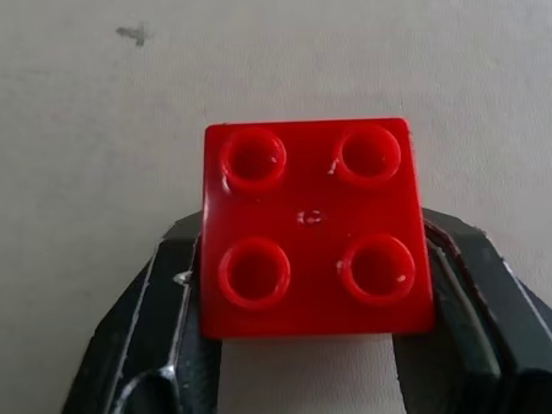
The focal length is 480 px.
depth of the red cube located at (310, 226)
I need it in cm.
7.0

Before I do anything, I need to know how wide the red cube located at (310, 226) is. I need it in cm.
3.2

